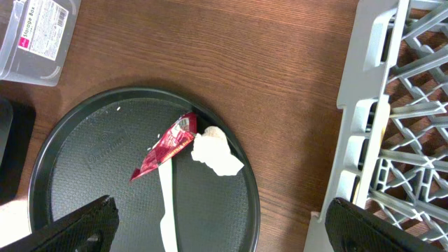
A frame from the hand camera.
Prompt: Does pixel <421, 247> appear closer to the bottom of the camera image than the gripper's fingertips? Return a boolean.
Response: True.

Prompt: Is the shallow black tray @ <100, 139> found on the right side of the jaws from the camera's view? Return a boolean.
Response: False

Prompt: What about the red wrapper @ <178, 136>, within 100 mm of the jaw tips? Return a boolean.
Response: False

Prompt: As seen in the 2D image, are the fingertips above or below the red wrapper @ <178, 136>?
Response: In the 2D image, the fingertips are below the red wrapper @ <178, 136>.

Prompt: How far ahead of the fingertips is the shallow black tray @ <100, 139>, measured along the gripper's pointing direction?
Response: The axial distance from the jaws to the shallow black tray @ <100, 139> is 9.9 in.

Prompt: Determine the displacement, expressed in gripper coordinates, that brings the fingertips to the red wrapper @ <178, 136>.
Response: In the end effector's own frame, reaching the red wrapper @ <178, 136> takes a move of 2.4 in to the left, 2.8 in down and 8.0 in forward.

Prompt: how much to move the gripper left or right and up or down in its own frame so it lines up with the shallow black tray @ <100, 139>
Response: The alignment correction needed for the shallow black tray @ <100, 139> in the end effector's frame is 7.8 in to the left and 4.0 in down.

